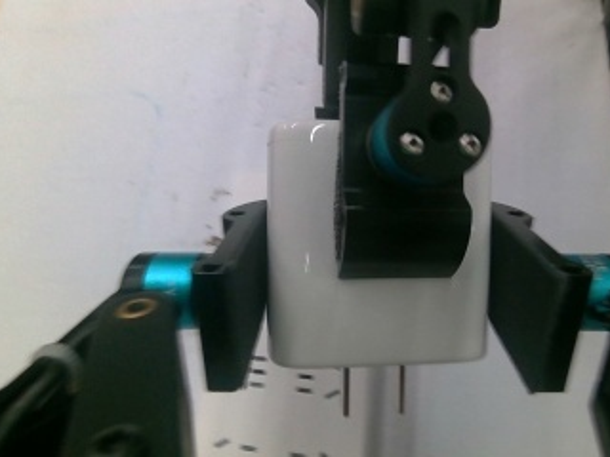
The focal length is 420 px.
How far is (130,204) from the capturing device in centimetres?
29.9

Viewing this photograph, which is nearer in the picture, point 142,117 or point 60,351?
point 60,351

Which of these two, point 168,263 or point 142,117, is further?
point 142,117

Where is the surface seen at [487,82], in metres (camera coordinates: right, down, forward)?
(0.115, -0.092, 0.253)

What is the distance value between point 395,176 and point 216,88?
0.872 feet

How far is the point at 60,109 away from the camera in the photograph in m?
0.35

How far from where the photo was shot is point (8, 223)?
0.32m

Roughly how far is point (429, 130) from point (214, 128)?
24.8 centimetres

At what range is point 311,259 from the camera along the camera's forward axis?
87 mm

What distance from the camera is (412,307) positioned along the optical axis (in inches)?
3.38

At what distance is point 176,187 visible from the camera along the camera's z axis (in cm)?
29.3

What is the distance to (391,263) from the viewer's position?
83mm

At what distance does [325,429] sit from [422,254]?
0.479 ft

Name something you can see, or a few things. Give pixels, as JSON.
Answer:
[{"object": "strip", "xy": [374, 391]}]

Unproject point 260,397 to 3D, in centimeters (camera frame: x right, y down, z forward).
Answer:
(-2.2, 8.4, 20.8)

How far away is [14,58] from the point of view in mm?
379

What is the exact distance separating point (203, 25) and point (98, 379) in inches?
13.11

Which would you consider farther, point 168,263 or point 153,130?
point 153,130
